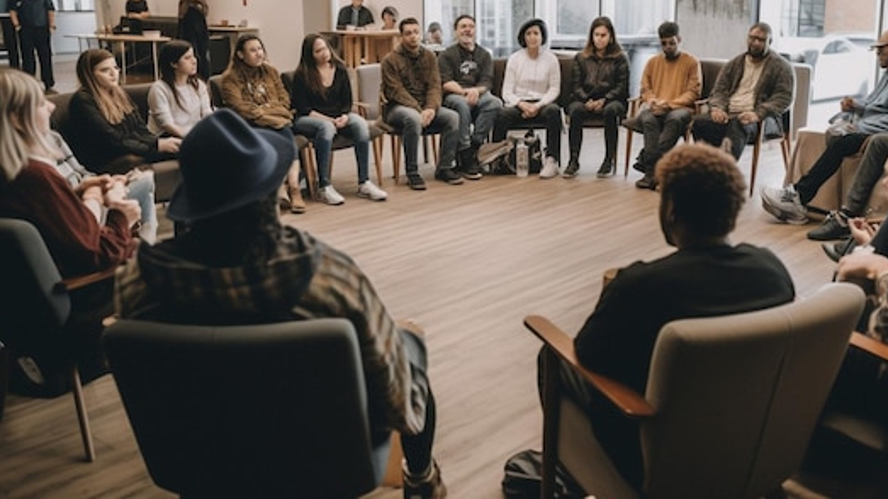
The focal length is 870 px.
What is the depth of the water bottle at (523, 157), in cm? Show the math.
Edge pixels: (521, 138), (522, 177)
Physical span ≈ 30.8 cm
Apparent span = sqrt((522 - 521)^2 + (177 - 138)^2) = 39 px
Depth = focal length * physical span / apparent span = 870 * 30.8 / 39 = 687.1 cm
